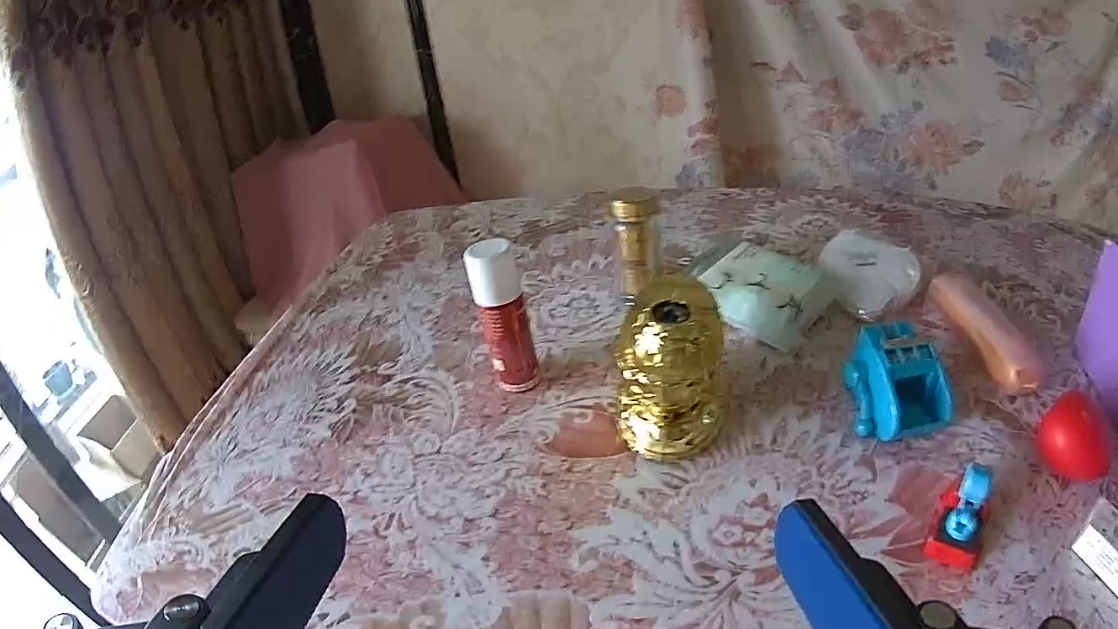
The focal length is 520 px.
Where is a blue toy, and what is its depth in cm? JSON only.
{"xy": [899, 380], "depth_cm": 27.7}
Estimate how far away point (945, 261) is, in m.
0.413
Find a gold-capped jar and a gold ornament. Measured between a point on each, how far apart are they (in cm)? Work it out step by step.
Gold-capped jar: at (635, 241), depth ~ 43.1 cm
Gold ornament: at (671, 377), depth ~ 29.5 cm
Gap across the image ~ 10.9 cm
Depth gap = 43.1 - 29.5 = 13.6 cm
Distance = sqrt(gap across the image**2 + depth gap**2) = sqrt(10.9**2 + 13.6**2) = 17.4 cm
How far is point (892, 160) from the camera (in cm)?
74.6
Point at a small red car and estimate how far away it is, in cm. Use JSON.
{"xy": [960, 515], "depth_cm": 19.7}
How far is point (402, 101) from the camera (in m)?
1.007
